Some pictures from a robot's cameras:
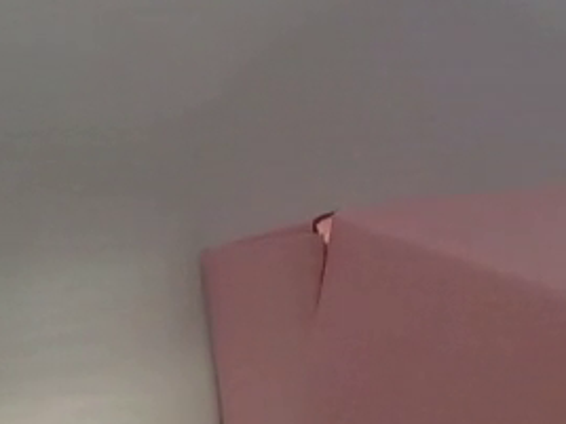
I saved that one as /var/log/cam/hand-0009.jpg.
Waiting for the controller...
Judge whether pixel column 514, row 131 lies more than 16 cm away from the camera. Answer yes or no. yes
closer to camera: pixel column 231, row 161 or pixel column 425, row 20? Should be pixel column 231, row 161.
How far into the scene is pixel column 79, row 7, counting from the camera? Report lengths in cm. Depth: 15.6 cm.
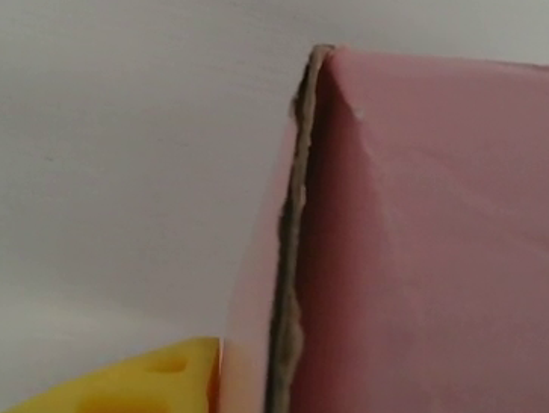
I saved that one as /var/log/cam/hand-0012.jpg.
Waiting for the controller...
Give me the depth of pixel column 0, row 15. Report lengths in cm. Around 19.6 cm.
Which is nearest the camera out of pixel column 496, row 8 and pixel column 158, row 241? Pixel column 158, row 241 is in front.
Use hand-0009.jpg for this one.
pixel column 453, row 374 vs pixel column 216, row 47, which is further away I'd go with pixel column 216, row 47.
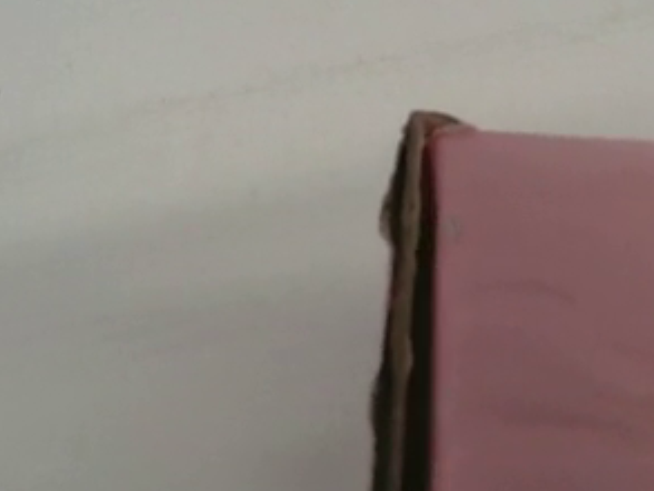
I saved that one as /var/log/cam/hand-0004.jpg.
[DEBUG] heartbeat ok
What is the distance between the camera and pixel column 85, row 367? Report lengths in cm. Around 16.4 cm.
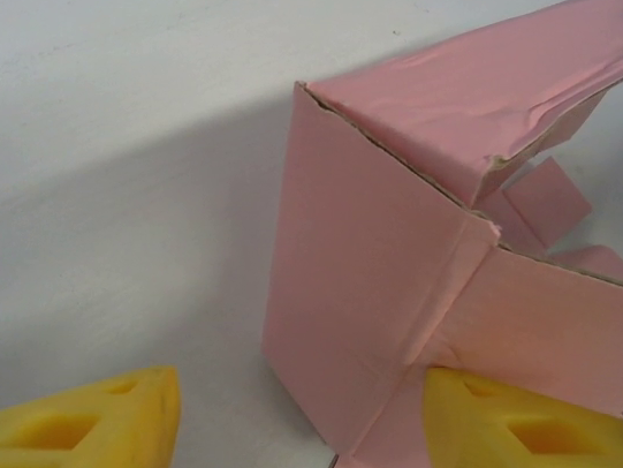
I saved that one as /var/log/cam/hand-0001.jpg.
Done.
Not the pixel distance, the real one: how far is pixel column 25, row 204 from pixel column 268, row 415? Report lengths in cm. The distance is about 10.9 cm.
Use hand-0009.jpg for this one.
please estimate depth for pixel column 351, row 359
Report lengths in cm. Estimated at 11.4 cm.
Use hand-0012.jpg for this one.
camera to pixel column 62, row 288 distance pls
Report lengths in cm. Estimated at 18.9 cm.
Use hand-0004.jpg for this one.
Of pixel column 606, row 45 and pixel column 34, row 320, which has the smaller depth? Pixel column 34, row 320 is the nearer one.
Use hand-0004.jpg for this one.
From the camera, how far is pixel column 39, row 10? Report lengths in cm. I'd say 23.1 cm.
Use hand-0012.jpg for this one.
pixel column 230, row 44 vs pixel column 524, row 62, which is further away My answer is pixel column 524, row 62.
